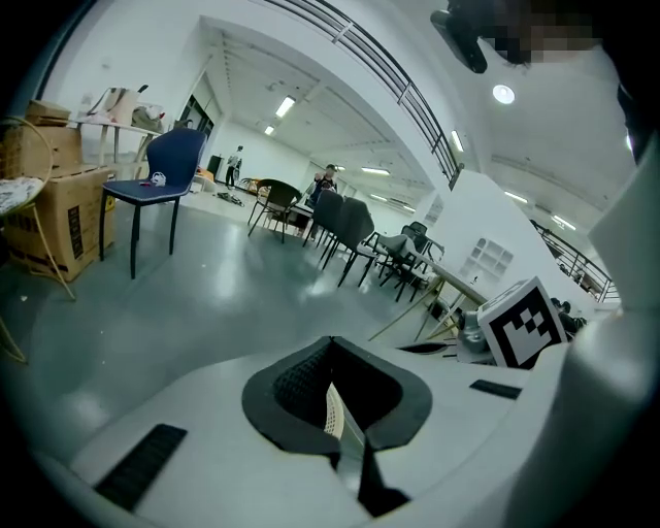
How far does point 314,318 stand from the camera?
1.048m

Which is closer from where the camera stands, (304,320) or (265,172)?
(304,320)

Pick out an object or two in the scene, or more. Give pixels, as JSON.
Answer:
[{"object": "blue chair", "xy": [165, 170]}]

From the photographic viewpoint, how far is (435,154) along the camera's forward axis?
324.1 cm

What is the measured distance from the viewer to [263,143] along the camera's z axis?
15.522 feet

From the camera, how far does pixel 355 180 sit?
5.846 m

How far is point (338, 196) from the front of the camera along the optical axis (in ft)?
5.703

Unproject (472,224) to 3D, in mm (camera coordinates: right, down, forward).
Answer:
(3944, -1005, 3385)

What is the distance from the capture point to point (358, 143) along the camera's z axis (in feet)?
12.770

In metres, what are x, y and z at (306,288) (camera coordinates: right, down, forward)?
(-0.201, 0.240, 1.337)

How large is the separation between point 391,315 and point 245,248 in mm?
1685

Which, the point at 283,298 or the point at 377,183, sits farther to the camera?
the point at 377,183

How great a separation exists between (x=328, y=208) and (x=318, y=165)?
17.288 feet

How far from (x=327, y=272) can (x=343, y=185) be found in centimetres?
529.3

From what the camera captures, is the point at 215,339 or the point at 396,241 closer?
the point at 215,339

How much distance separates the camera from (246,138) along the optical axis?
4.428 m

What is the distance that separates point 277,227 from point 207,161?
15.904ft

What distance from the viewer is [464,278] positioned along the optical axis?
3312mm
